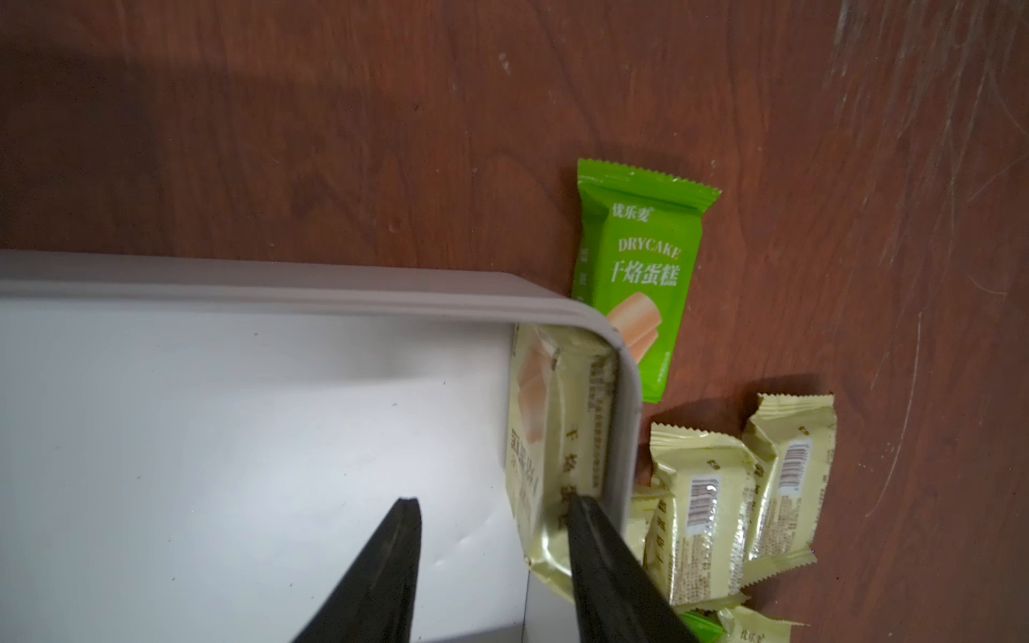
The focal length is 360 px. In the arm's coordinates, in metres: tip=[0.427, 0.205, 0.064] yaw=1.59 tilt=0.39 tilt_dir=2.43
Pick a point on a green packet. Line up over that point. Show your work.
Green packet: at (645, 208)
Going straight down, the gripper lands at: (470, 431)
Gap right in the image ≈ 0.062 m
Gap up in the image ≈ 0.080 m
Image right, in the arm's axes = (cos(yaw), sin(yaw)) = (cos(1.59), sin(1.59)) = (-0.019, 1.000)
Image up, in the arm's axes = (-sin(yaw), cos(yaw)) = (-1.000, -0.019)
Move = gap right * image right + gap up * image up = 0.062 * (-0.019, 1.000) + 0.080 * (-1.000, -0.019) = (-0.081, 0.060) m
Target = tip + move = (0.427, 0.205) + (-0.081, 0.060) = (0.346, 0.265) m
Distance to move = sqrt((-0.081)^2 + 0.060^2) = 0.101 m
Already lined up (within 0.02 m)? 0.101 >= 0.02, so no
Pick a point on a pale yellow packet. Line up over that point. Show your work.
Pale yellow packet: at (791, 427)
Going straight down, the gripper lands at: (470, 431)
Gap right in the image ≈ 0.153 m
Gap up in the image ≈ -0.012 m
Image right, in the arm's axes = (cos(yaw), sin(yaw)) = (cos(1.59), sin(1.59)) = (-0.019, 1.000)
Image up, in the arm's axes = (-sin(yaw), cos(yaw)) = (-1.000, -0.019)
Move = gap right * image right + gap up * image up = 0.153 * (-0.019, 1.000) + (-0.012) * (-1.000, -0.019) = (0.009, 0.153) m
Target = tip + move = (0.427, 0.205) + (0.009, 0.153) = (0.436, 0.358) m
Distance to move = sqrt(0.009^2 + 0.153^2) = 0.153 m
Already lined up (within 0.02 m)? 0.153 >= 0.02, so no
